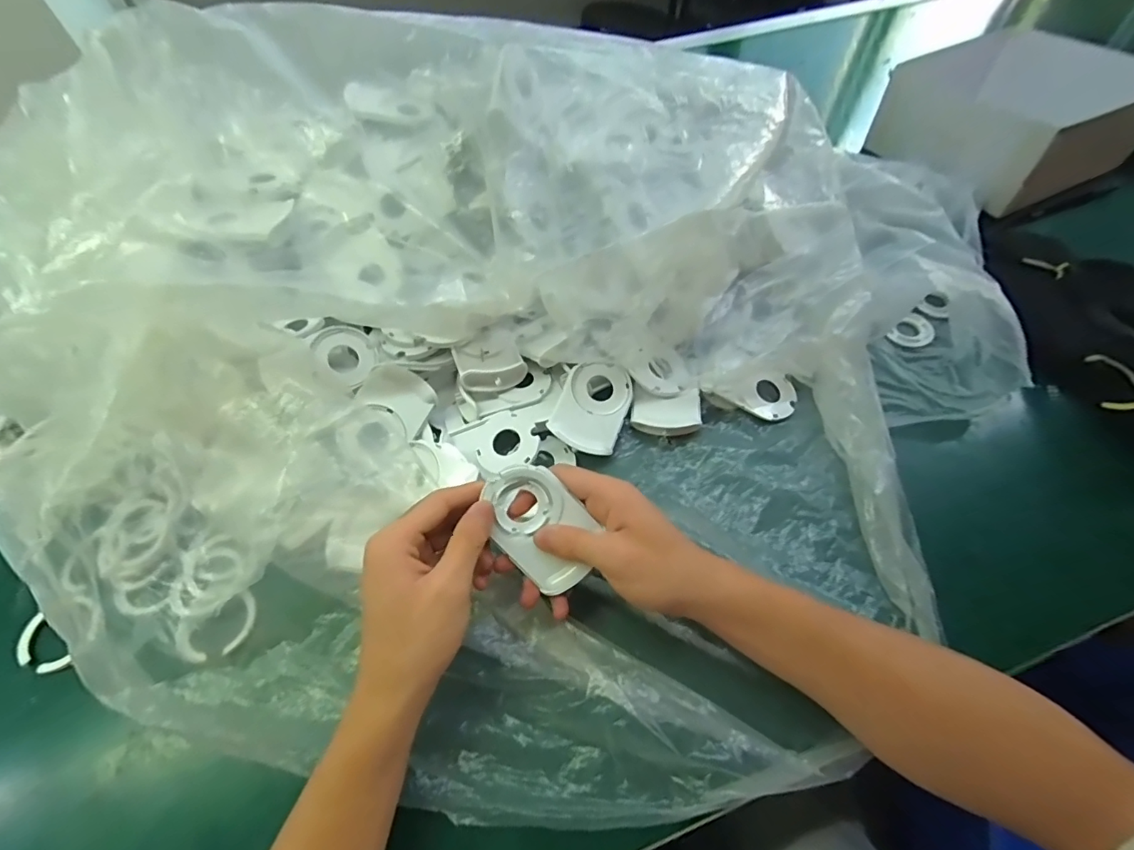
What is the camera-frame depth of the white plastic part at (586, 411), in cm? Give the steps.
Opposite edges: (607, 364), (575, 450)
Real size across the line of sight ≈ 7.8 cm
Size in the image = √((607 − 575)² + (450 − 364)²) = 92 px
Focal length ≈ 490 px
Depth = focal length × real size / size in the image = 490 × 7.8 / 92 = 41.5 cm
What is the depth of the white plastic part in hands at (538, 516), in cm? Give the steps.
Opposite edges: (494, 475), (587, 575)
Real size across the line of sight ≈ 8.7 cm
Size in the image = √((587 − 494)² + (575 − 475)²) = 137 px
Depth = focal length × real size / size in the image = 490 × 8.7 / 137 = 31.1 cm
